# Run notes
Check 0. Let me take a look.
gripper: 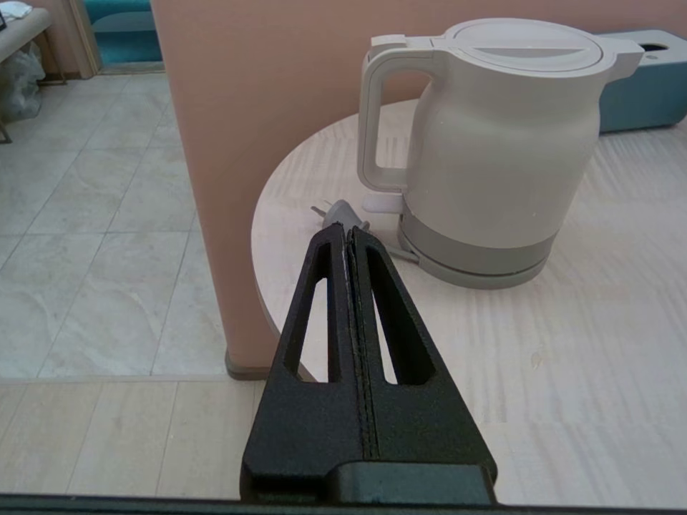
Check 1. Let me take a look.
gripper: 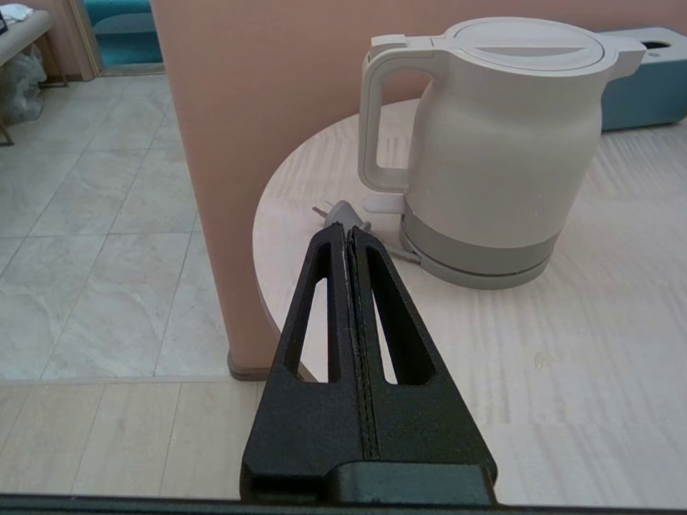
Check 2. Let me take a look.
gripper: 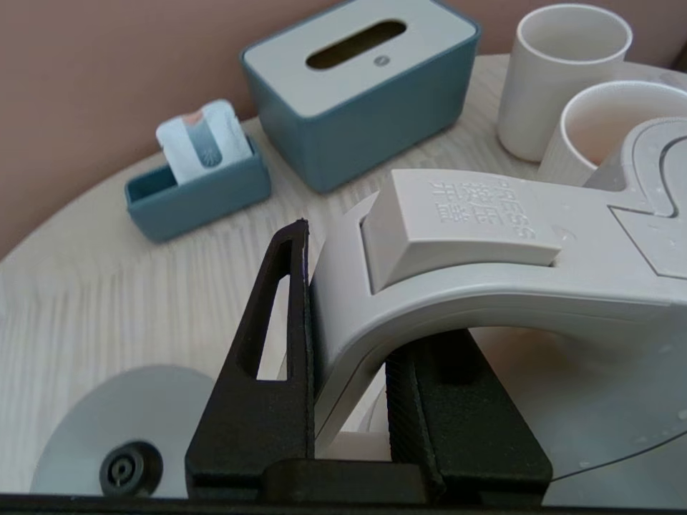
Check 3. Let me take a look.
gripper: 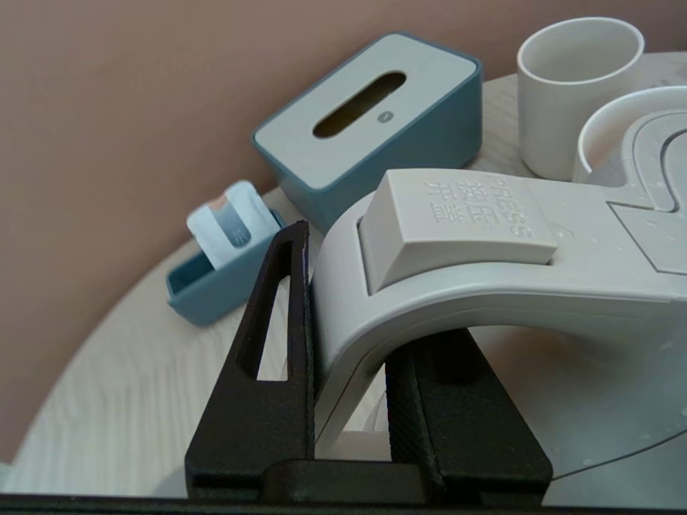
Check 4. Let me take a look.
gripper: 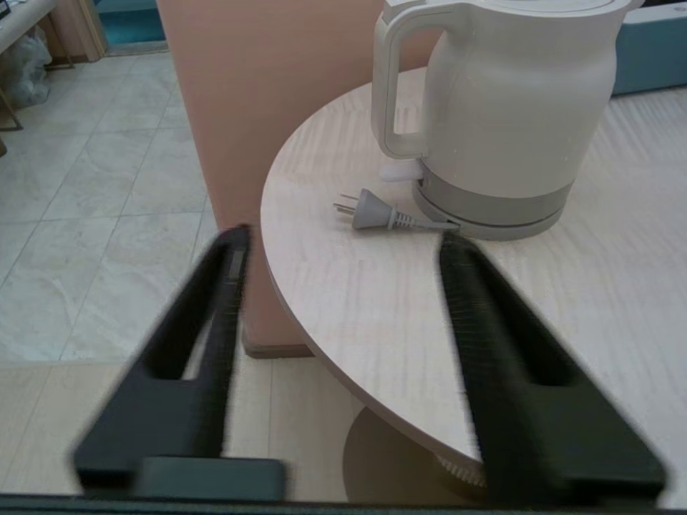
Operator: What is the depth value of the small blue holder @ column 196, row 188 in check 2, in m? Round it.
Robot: 0.4 m
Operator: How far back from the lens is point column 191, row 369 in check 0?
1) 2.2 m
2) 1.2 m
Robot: 2
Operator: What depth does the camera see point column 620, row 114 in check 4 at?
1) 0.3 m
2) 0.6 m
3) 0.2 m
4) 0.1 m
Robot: 2
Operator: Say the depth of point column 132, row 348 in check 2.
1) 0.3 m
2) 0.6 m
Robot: 1
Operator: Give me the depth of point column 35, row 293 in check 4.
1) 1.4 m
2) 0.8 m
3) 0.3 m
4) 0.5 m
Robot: 1
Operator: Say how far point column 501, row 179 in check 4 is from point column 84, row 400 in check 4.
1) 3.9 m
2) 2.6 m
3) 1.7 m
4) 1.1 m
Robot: 4
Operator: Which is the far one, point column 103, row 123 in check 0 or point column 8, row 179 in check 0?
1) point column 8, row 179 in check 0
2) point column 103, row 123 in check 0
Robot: 2
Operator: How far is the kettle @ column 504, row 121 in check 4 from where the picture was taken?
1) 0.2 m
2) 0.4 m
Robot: 2
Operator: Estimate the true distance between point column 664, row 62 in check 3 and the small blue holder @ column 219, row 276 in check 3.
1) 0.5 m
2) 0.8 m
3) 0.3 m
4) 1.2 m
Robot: 1
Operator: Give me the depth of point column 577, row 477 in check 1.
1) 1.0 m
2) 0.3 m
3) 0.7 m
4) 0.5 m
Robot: 2
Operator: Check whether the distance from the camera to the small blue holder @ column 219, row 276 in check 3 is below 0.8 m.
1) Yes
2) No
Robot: 1
